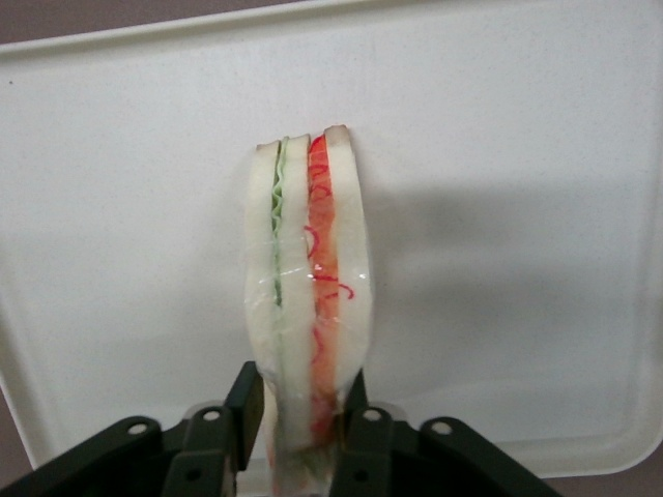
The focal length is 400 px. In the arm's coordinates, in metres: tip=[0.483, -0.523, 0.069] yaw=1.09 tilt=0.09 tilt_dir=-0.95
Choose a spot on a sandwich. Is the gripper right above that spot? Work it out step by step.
Sandwich: at (306, 311)
Where the gripper would land: (304, 382)
Error right in the image ≈ 0.004 m
Error up in the image ≈ 0.040 m
Image right, in the arm's axes = (cos(yaw), sin(yaw)) = (cos(1.09), sin(1.09)) = (0.462, 0.887)
Image up, in the arm's axes = (-sin(yaw), cos(yaw)) = (-0.887, 0.462)
Move = error right * image right + error up * image up = 0.004 * (0.462, 0.887) + 0.040 * (-0.887, 0.462) = (-0.034, 0.022) m
Goal = tip + move = (0.483, -0.523) + (-0.034, 0.022) = (0.449, -0.501) m
Length of the move = sqrt((-0.034)^2 + 0.022^2) = 0.040 m
Lined up (within 0.02 m)? 0.040 >= 0.02, so no
